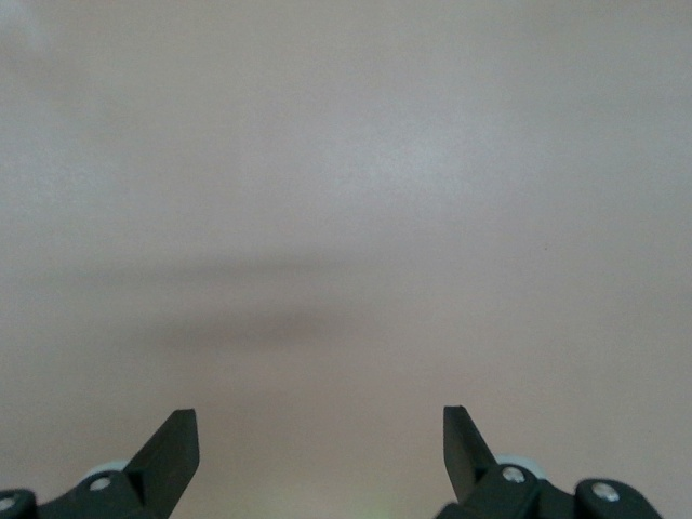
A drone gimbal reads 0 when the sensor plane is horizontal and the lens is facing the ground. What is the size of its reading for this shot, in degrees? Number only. 7
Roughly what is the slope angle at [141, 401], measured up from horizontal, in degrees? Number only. 0
